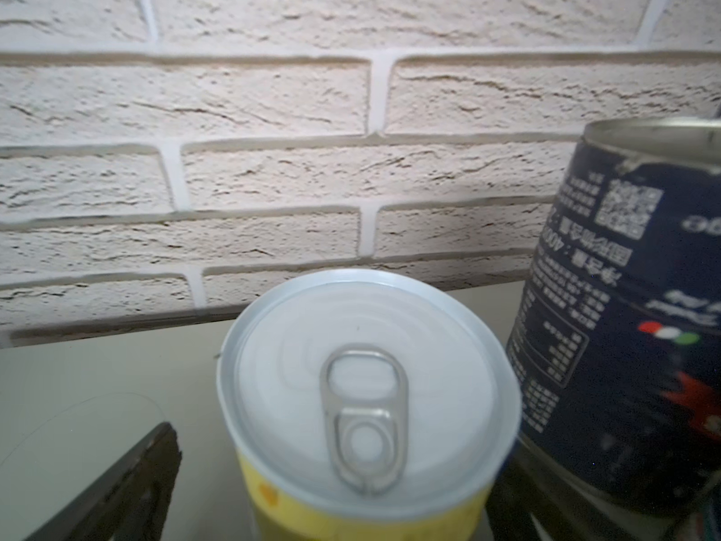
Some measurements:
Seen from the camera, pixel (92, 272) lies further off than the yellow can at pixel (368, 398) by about 143 mm.
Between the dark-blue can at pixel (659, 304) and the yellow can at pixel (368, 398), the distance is 80 mm.
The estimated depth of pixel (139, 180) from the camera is 192 mm.
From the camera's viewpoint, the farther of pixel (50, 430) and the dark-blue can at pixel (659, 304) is pixel (50, 430).
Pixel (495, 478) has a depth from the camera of 89 mm.
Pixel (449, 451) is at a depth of 65 mm.
